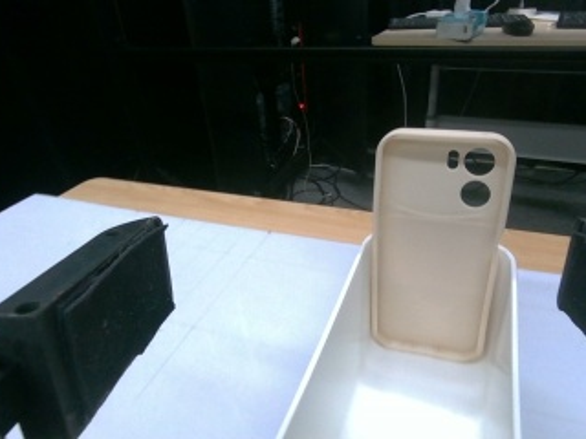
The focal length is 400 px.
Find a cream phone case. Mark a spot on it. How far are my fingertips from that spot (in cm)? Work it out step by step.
Where the fingertips would meet: at (361, 242), depth ≈ 11.2 cm
Cream phone case: at (444, 169), depth ≈ 24.9 cm
Forward = object depth - fingertip depth = 24.9 - 11.2 = 13.7 cm
Right of the fingertips ≈ 6.3 cm
Down from the fingertips ≈ -3.8 cm
Total distance = √(forward² + right² + down²) = √(13.7² + 6.3² + (-3.8)²) = 15.6 cm
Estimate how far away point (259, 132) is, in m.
1.757
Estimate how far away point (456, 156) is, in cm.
26.7
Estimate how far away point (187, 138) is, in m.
1.560
